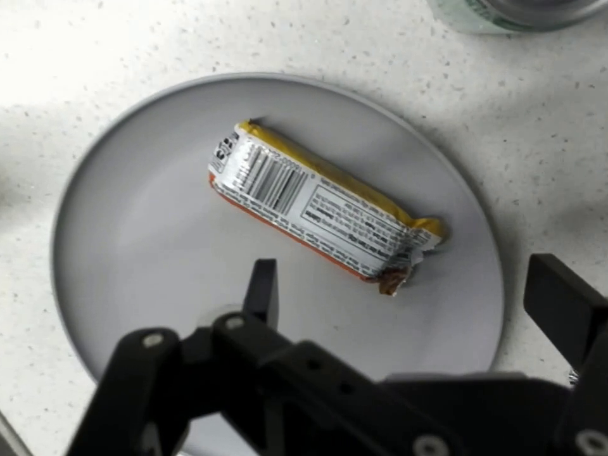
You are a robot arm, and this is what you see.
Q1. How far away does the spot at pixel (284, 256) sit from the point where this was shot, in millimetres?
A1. about 272 millimetres

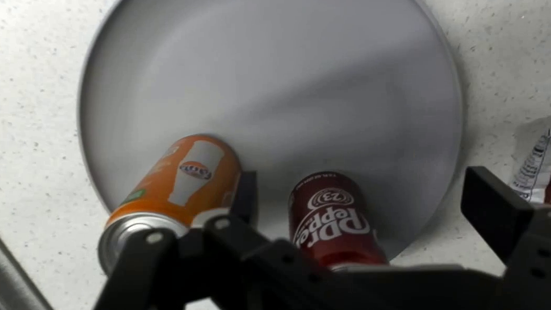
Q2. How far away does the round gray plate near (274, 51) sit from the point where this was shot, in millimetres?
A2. about 255 millimetres

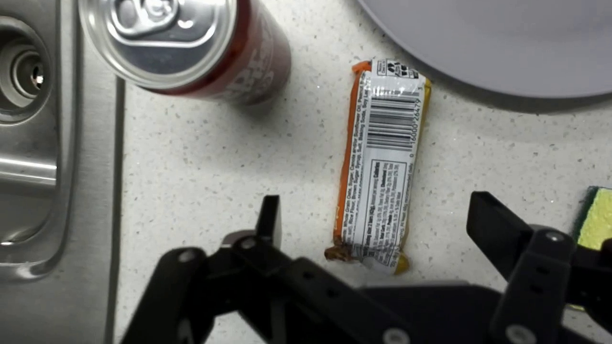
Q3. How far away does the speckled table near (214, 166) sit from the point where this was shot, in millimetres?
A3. about 228 millimetres

